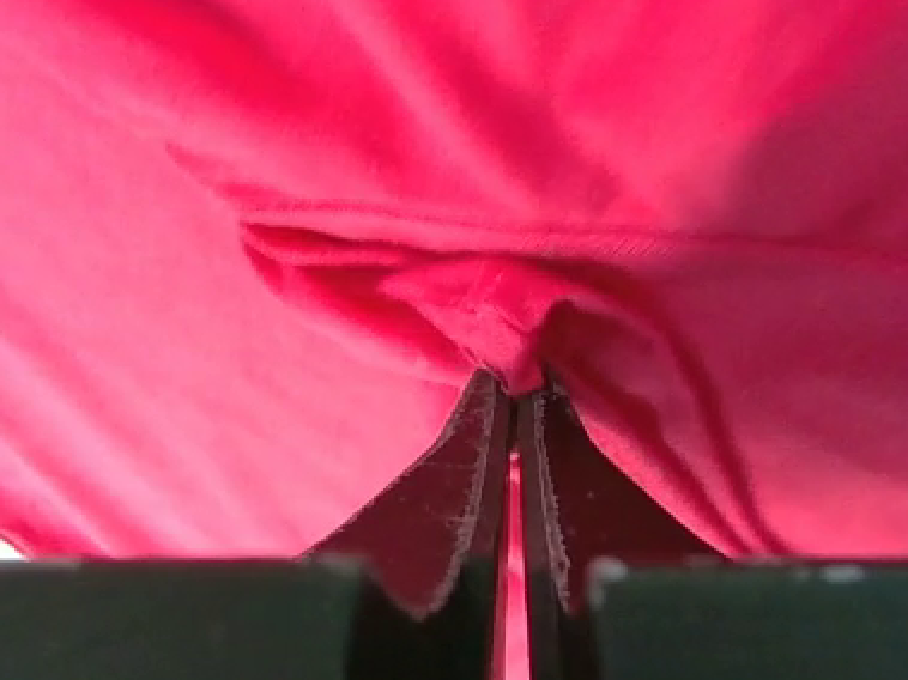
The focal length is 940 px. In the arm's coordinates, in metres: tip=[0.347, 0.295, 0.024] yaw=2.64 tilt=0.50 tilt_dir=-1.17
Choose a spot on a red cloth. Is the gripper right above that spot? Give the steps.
Red cloth: at (796, 63)
Where the gripper would land: (520, 381)
Error right in the image ≈ 0.036 m
Error up in the image ≈ 0.060 m
Image right, in the arm's axes = (cos(yaw), sin(yaw)) = (cos(2.64), sin(2.64)) = (-0.877, 0.481)
Image up, in the arm's axes = (-sin(yaw), cos(yaw)) = (-0.481, -0.877)
Move = error right * image right + error up * image up = 0.036 * (-0.877, 0.481) + 0.060 * (-0.481, -0.877) = (-0.060, -0.035) m
Target = tip + move = (0.347, 0.295) + (-0.060, -0.035) = (0.287, 0.260) m
Length of the move = sqrt((-0.060)^2 + (-0.035)^2) = 0.069 m
Lined up (within 0.02 m)? 0.069 >= 0.02, so no
